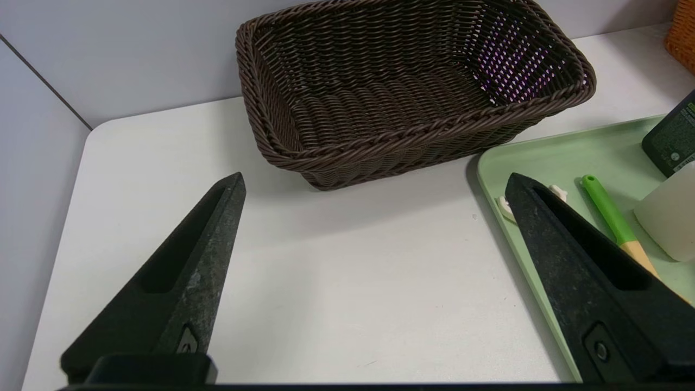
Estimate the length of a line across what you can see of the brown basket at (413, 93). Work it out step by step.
Physical span: about 30.0 cm
Edge pixels: (247, 113), (569, 38)
Span in the image = sqrt((569 - 247)^2 + (113 - 38)^2) = 331 px
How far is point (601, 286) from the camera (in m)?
0.074
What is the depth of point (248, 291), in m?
0.315
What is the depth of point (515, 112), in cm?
28.1
